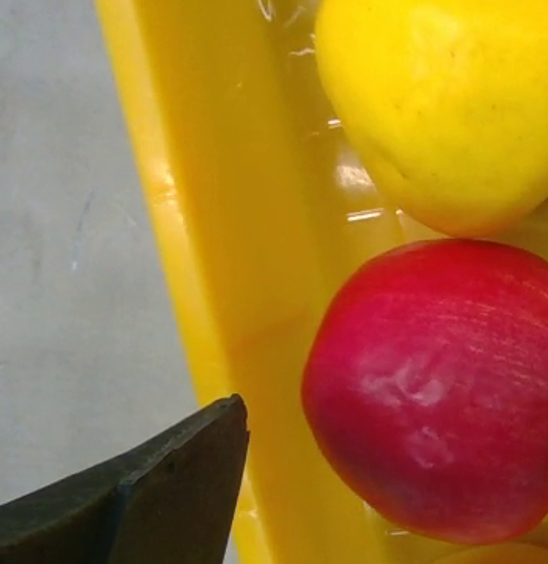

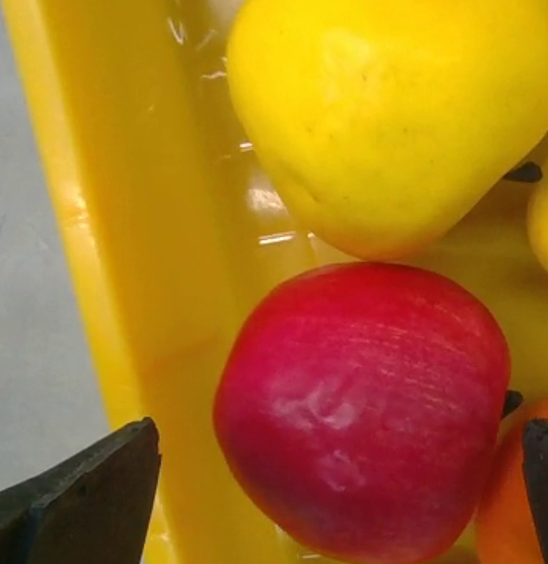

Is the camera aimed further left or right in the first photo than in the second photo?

Left

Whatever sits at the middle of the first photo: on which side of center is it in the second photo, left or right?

Left

